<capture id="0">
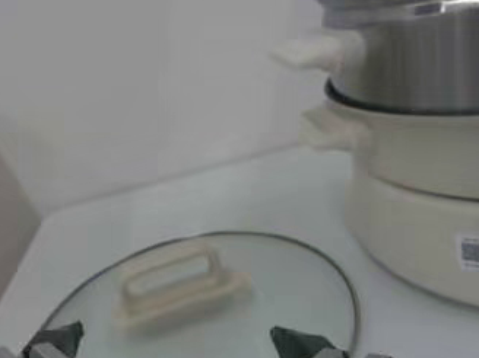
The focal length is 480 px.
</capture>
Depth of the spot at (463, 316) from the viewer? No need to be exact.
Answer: 36 cm.
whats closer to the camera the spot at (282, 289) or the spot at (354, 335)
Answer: Should be the spot at (354, 335).
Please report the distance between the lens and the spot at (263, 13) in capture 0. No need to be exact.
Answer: Roughly 65 cm from the viewpoint.
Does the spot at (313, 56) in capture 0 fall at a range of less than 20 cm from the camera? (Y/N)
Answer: N
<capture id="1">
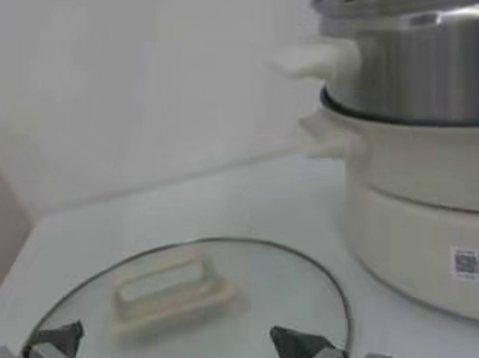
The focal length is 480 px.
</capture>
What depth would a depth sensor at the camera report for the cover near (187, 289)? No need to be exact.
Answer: Maybe 39 cm.
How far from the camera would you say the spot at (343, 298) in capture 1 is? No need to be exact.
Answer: Depth: 40 cm.
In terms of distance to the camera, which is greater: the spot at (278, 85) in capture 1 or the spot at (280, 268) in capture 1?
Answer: The spot at (278, 85) in capture 1 is the farther one.
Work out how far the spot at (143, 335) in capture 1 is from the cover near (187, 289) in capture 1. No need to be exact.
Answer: ~6 cm
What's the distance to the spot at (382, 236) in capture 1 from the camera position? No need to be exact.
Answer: Looks like 38 cm.
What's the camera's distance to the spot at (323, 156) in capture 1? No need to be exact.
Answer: I'd say 37 cm.
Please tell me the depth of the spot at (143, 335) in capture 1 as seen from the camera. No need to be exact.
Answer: I'd estimate 40 cm.
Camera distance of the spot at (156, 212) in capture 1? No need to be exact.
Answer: 62 cm from the camera.
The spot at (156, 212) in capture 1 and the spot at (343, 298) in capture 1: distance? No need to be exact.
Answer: Around 30 cm, point to point.
